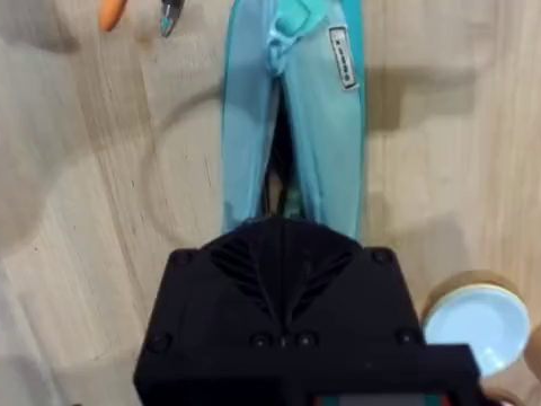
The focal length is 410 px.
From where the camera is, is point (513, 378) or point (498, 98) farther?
point (513, 378)

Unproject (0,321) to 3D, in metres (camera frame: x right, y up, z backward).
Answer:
(-0.215, -0.095, -0.334)

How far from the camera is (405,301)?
5.44 inches

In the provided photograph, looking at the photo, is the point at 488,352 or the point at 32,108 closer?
the point at 32,108

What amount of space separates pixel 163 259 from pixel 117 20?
16.7cm

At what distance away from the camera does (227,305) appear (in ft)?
0.470

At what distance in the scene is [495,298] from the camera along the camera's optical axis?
11.89 inches

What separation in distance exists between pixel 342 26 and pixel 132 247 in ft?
0.695

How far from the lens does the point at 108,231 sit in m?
0.305

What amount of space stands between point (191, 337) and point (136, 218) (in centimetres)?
18.7

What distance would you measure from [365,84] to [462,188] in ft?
0.335

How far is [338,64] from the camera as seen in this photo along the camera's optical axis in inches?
7.92

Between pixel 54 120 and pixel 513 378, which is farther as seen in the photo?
pixel 513 378

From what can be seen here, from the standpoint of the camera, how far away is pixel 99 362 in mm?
345

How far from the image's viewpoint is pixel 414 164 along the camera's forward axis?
28.3cm

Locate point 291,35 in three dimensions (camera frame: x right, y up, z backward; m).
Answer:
(0.009, 0.070, -0.172)

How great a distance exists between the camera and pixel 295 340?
12.6 cm

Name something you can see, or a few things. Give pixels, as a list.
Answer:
- bag (296, 124)
